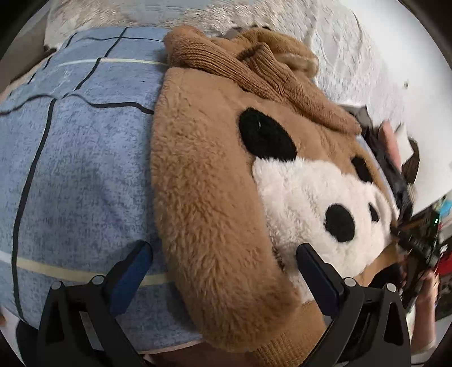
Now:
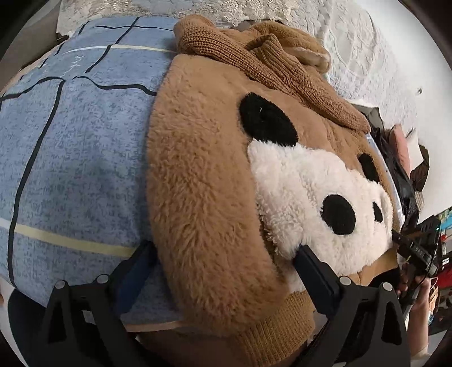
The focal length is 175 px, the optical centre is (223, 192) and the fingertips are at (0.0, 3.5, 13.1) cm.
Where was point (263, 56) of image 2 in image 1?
[256, 66]
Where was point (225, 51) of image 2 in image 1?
[218, 63]
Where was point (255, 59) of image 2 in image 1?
[248, 69]
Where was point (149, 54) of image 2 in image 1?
[140, 68]
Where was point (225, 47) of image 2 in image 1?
[218, 58]
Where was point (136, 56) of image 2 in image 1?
[126, 69]
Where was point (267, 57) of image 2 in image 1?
[260, 67]
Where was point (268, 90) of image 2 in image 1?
[262, 102]
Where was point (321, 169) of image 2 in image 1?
[320, 181]
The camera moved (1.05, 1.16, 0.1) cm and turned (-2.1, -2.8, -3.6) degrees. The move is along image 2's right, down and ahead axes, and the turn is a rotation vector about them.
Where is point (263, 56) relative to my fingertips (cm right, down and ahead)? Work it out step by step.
Match in image 1: (256, 66)
Lens distortion: too large to triangulate
Depth ≈ 19.9 cm
Right of the camera ≈ 6.1 cm
Down from the camera ≈ -20.6 cm
Offset = (right, down, depth) - fingertips = (6.1, -20.6, 19.9) - (0.0, 3.5, 13.1) = (6.1, -24.1, 6.8) cm
Would closing now pinch that exact spot? no
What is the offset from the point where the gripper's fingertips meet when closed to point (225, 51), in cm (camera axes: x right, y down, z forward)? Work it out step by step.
Match in image 1: (218, 63)
Lens distortion: large, but it mostly cancels out here
Without the rotation = (218, 63) rotated by (2.1, 2.8, 3.6) degrees = (235, 53)
Shift in x = 235 - 225 = 10 px
Pixels from centre = 235 - 223 = 12 px
Depth = (focal length * move right - pixels from centre * move ahead) / shift = (175 * 1.05 - 12 * 0.1) / 10 = (183.75 - 1.2) / 10 = 182.55 / 10 = 18.3 cm
Right of the camera ≈ 0.2 cm
Down from the camera ≈ -19.4 cm
Offset = (right, down, depth) - fingertips = (0.2, -19.4, 18.3) - (0.0, 3.5, 13.1) = (0.2, -22.9, 5.2) cm
Would closing now pinch that exact spot? no
